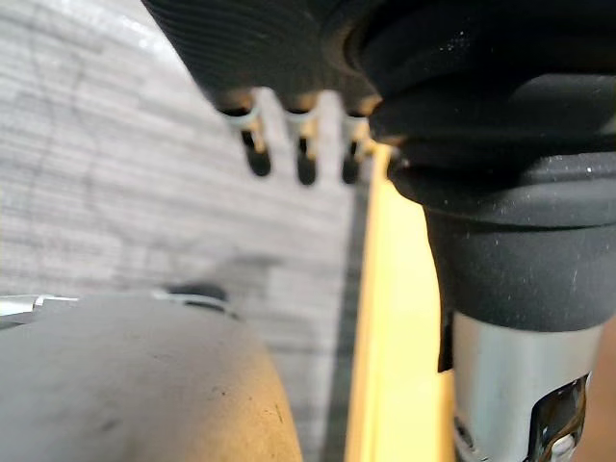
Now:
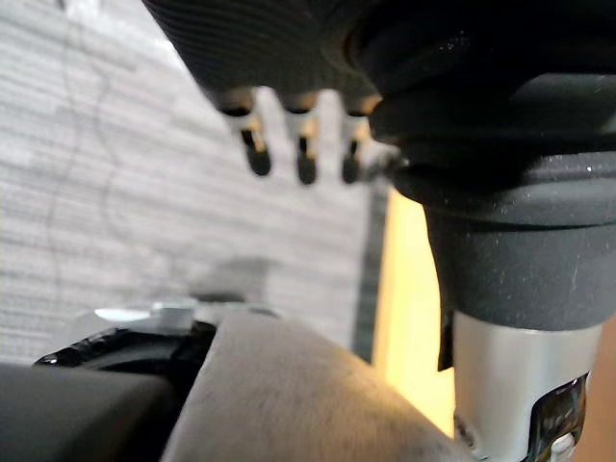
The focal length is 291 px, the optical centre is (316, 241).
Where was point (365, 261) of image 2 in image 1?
[351, 251]
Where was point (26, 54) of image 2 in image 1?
out of view
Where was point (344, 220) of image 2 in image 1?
[328, 209]
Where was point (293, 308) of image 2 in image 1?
[275, 300]
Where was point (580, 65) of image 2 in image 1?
on the gripper
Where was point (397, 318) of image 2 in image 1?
[380, 306]
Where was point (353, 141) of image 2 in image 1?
on the gripper
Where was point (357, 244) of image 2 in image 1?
[343, 234]
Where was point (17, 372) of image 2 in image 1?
out of view
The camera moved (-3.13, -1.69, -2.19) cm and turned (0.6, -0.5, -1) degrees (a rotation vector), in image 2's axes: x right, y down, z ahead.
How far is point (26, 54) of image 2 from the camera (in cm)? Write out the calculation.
Same point in image 1: out of view, so can't triangulate
Estimated depth ≈ 49.1 cm
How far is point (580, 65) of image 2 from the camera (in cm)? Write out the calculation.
Same point in image 1: it moves with the camera, so can't triangulate
Estimated depth ≈ 4.5 cm
